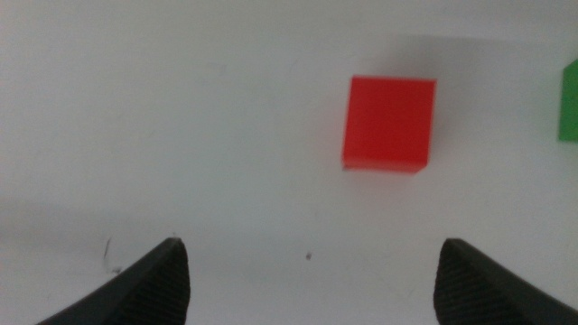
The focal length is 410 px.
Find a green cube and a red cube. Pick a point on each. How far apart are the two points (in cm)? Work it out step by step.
Green cube: pixel (570, 102), depth ≈ 26.5 cm
Red cube: pixel (388, 122), depth ≈ 24.4 cm
Offset across the image ≈ 12.4 cm
Depth offset = 26.5 - 24.4 = 2.1 cm
Total distance = sqrt(offset across the image^2 + depth offset^2) = sqrt(12.4^2 + 2.1^2) = 12.6 cm
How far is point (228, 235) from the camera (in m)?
0.296
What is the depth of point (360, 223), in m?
0.284
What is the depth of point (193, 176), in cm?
30.3
